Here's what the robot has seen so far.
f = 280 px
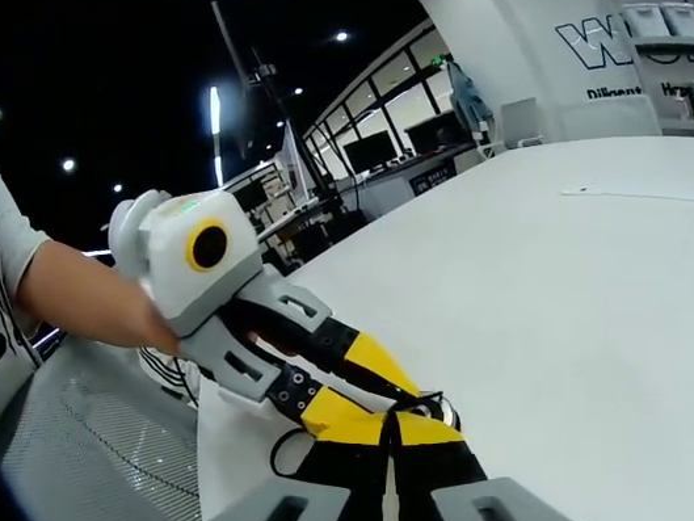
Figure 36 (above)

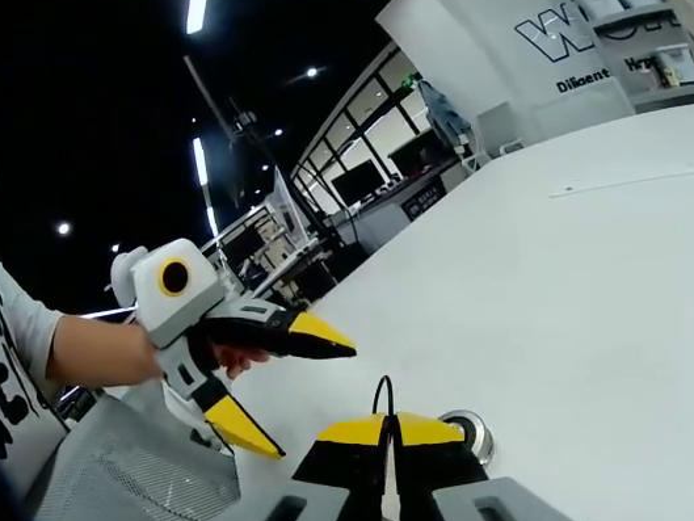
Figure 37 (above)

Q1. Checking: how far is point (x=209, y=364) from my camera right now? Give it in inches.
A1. 8.0 in

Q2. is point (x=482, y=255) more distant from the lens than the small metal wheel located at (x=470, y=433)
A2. yes

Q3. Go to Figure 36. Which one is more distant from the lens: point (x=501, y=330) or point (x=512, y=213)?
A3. point (x=512, y=213)

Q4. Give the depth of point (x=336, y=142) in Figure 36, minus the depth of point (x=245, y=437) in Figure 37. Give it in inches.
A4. 188.6 in

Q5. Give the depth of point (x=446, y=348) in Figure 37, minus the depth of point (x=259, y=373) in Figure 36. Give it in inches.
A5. 3.8 in

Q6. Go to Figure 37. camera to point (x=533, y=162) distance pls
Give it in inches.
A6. 23.2 in

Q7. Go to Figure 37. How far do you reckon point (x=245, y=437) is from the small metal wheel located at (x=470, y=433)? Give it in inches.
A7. 5.1 in

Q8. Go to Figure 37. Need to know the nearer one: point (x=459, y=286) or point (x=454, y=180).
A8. point (x=459, y=286)

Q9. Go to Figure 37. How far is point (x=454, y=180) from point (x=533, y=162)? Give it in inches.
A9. 70.5 in

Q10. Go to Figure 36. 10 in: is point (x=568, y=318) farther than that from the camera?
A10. no

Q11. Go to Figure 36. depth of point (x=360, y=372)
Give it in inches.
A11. 5.6 in

